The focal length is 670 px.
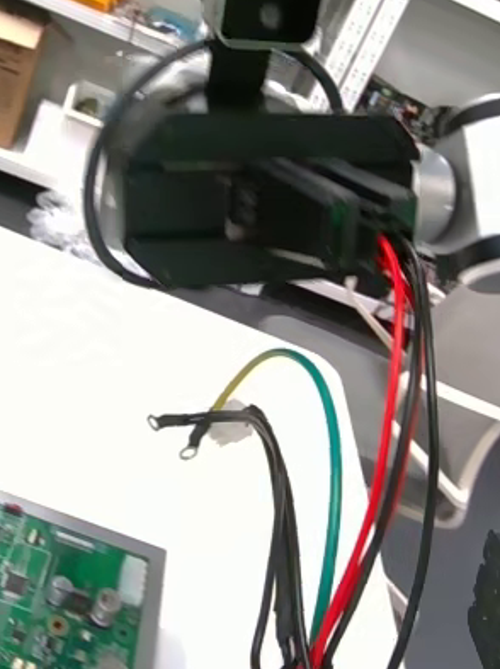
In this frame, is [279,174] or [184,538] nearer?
[279,174]

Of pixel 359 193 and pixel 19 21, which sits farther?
pixel 19 21

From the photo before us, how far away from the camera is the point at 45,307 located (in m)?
0.827

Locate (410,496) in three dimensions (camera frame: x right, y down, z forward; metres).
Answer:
(0.310, 0.310, 1.370)

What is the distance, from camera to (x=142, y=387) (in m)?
0.779

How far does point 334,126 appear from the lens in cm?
24.7

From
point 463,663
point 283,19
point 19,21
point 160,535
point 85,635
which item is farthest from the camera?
point 19,21

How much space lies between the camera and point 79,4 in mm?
2085

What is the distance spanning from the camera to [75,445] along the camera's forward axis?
0.656 m

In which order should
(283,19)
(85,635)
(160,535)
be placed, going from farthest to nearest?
(160,535)
(85,635)
(283,19)

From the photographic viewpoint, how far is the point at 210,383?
84.6 cm

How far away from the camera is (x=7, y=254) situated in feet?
2.934

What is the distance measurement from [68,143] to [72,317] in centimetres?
165.1

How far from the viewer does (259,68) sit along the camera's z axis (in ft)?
0.874

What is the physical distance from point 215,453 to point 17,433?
213 mm

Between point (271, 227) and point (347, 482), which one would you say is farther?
point (347, 482)

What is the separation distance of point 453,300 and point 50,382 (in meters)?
1.032

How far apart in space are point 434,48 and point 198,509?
95.47 inches

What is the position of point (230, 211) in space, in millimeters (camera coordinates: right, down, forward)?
(-7, -46, 245)

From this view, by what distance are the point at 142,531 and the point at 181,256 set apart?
425 millimetres

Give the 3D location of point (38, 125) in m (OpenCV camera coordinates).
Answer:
(-0.747, -0.739, 2.244)

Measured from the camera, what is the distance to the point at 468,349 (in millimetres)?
1381

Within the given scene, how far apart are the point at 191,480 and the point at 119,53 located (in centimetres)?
206.0
